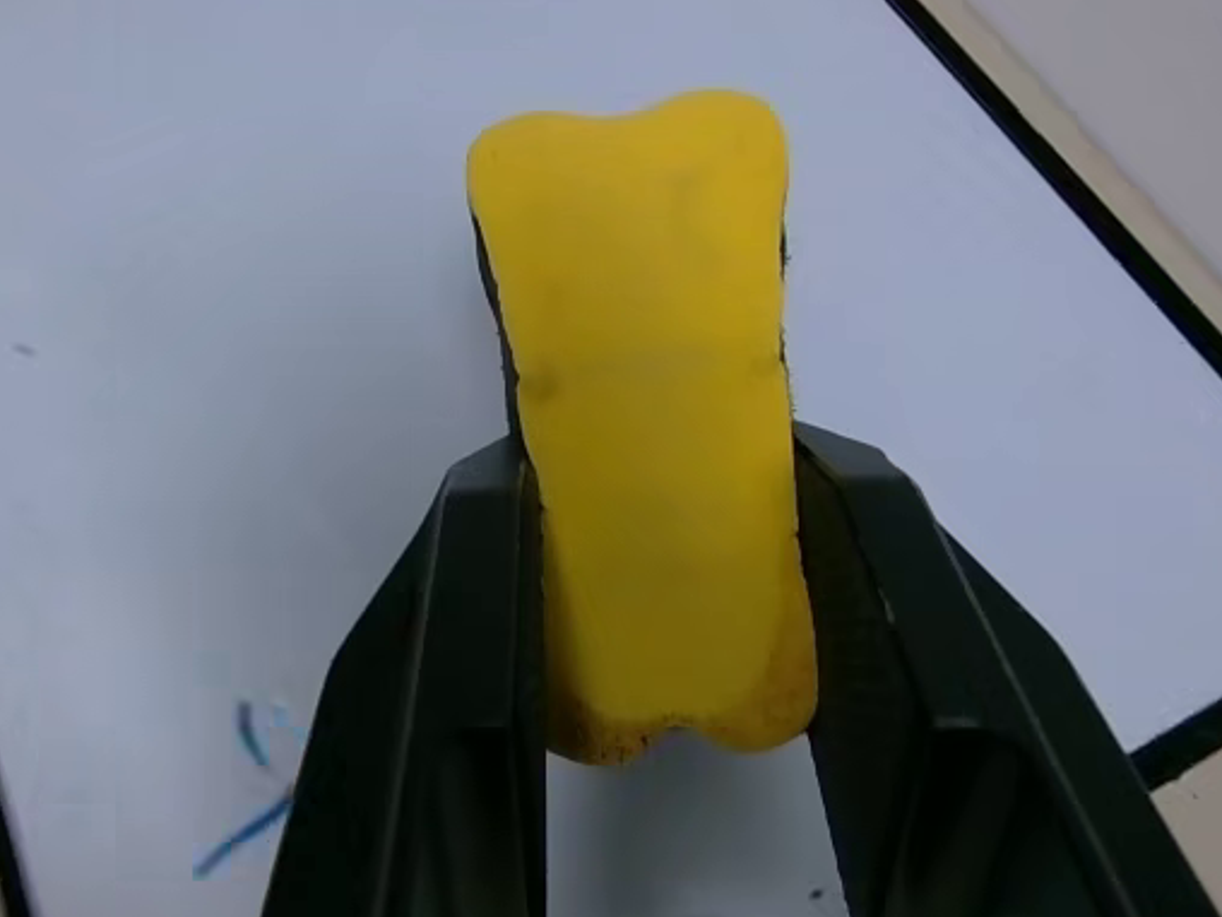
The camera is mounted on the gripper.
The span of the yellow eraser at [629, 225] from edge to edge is 0.025 m.
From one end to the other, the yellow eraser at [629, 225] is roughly 0.061 m.
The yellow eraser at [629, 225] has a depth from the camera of 0.096 m.
